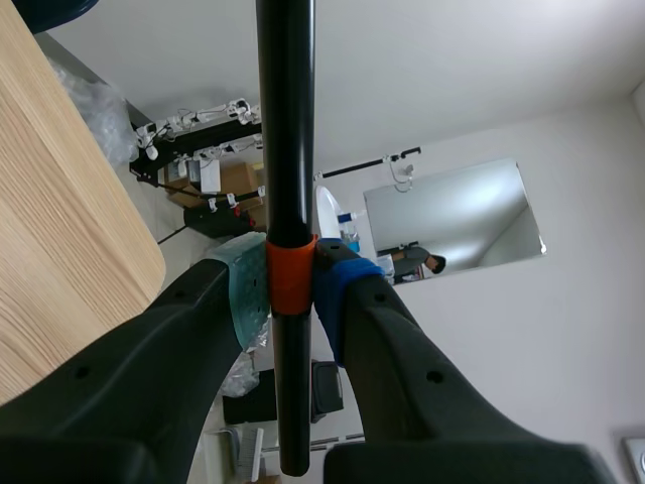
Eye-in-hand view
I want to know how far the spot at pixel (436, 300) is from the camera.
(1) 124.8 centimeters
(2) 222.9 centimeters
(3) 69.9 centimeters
2
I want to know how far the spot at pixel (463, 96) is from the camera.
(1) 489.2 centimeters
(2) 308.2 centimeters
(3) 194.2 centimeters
3
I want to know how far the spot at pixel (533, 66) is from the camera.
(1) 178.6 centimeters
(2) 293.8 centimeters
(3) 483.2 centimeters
1
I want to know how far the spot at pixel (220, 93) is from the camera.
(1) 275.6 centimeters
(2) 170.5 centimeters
2
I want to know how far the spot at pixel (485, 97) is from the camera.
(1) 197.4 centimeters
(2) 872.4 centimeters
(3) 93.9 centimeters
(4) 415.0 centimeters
1
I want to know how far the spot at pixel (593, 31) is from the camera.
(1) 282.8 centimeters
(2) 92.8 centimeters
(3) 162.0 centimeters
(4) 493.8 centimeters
3
